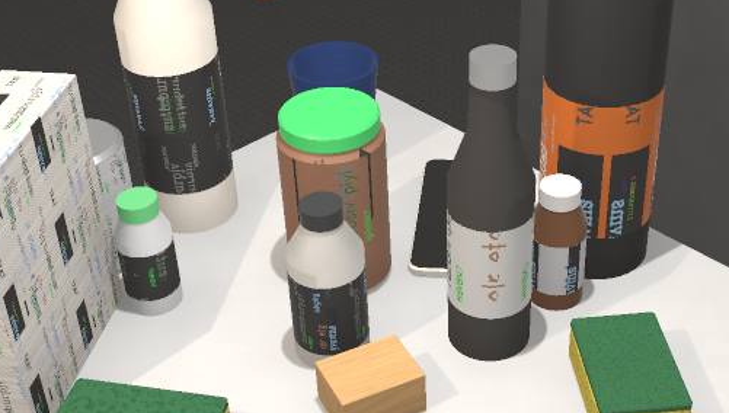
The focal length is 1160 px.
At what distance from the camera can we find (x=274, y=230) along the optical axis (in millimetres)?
973

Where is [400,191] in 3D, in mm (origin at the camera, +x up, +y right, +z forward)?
(13, 32, 1011)

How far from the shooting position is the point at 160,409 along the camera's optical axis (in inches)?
30.04

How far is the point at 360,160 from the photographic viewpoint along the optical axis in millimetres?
825

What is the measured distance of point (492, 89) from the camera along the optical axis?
0.718m

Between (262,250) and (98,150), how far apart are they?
158 mm

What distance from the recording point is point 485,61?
0.715 meters

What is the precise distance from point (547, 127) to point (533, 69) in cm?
48.7

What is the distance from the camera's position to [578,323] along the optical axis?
0.807 meters

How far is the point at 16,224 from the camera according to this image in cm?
73.2

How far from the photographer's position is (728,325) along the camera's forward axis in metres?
0.849

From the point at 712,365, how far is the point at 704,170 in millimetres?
423

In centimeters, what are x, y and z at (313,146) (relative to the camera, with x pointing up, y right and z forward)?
(4.3, -3.6, 81.6)

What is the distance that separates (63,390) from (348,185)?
0.246m
